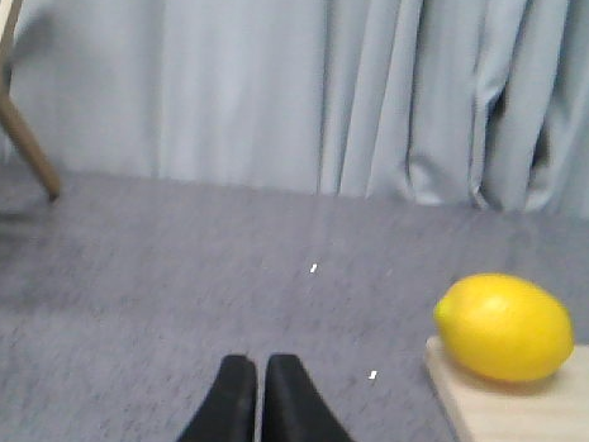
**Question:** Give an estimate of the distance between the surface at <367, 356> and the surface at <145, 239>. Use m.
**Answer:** About 0.252 meters.

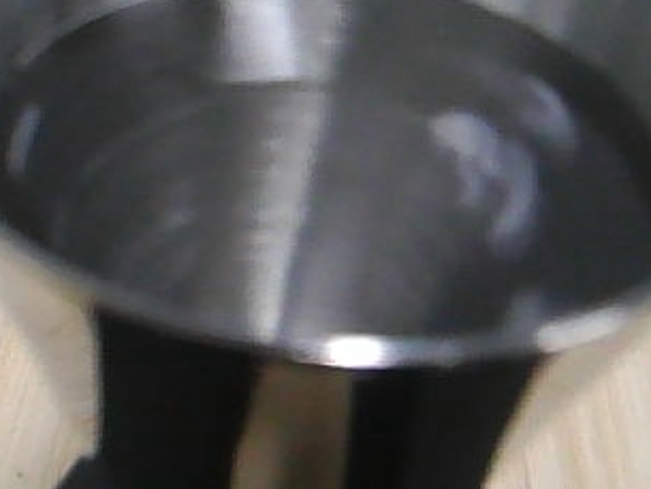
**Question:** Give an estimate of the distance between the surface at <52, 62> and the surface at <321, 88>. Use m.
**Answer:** About 0.029 meters.

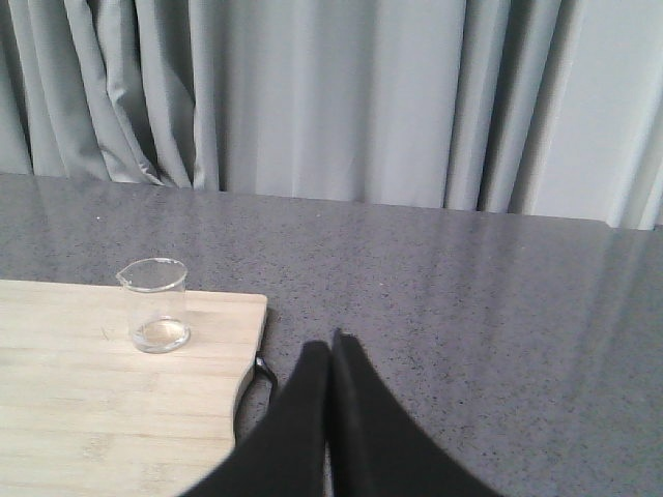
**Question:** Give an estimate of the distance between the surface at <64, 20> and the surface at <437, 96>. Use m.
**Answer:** About 0.517 meters.

